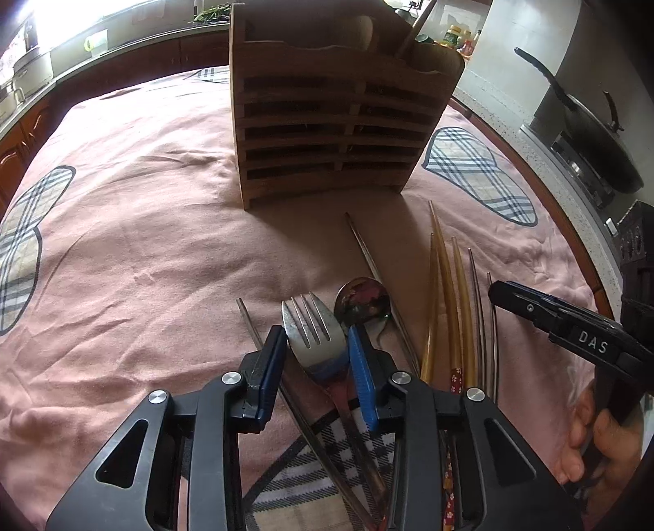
<question>depth of the spot at pixel (134, 213) relative to the spoon seen at (362, 300), how much more</question>
<answer>22 millimeters</answer>
<question>depth of the spot at pixel (240, 203) relative to the fork seen at (313, 331), how much more</question>
<answer>47 millimeters</answer>
<question>depth of the spot at pixel (129, 104) relative to the spot at pixel (325, 282), how much more</question>
<answer>101 millimeters</answer>
<question>The slatted wooden utensil holder seen at (335, 123) is how far from the camera?</question>
<answer>134 millimeters</answer>
<question>Hey, which is nearer the camera, the pink cloth seen at (135, 253) or the spot at pixel (222, 170)?</question>
<answer>The pink cloth seen at (135, 253)</answer>
<question>Let me know whether the spot at pixel (461, 237) is farther from the camera than 340 millimeters.</question>
<answer>No</answer>
<question>If I drew a straight line from the pink cloth seen at (135, 253) to the fork seen at (313, 331), how long would it be?</question>
<answer>125 millimeters</answer>
